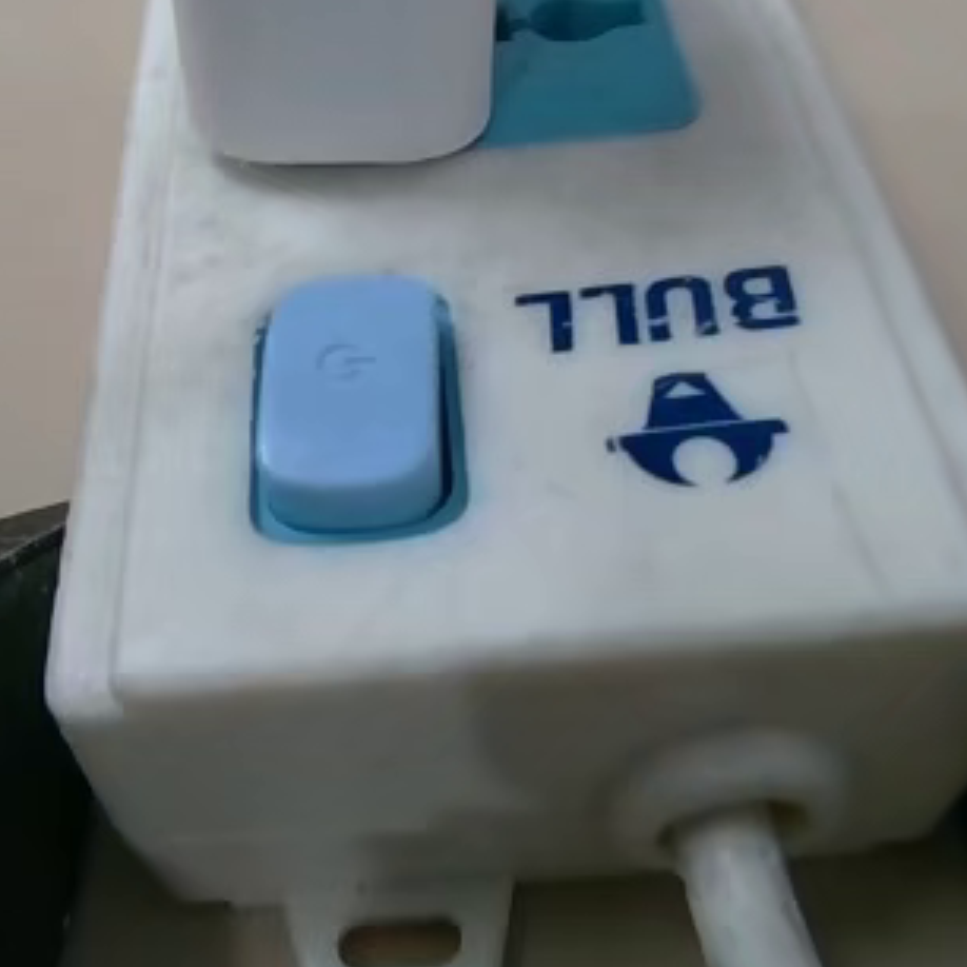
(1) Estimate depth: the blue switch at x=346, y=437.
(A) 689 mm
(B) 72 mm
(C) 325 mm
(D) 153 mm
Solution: B
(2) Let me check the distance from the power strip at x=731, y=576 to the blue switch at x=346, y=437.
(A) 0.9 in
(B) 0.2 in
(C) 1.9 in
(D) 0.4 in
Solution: A
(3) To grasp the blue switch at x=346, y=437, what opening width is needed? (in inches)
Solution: 0.4 in.
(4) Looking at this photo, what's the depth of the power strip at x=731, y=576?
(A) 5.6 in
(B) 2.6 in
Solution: B
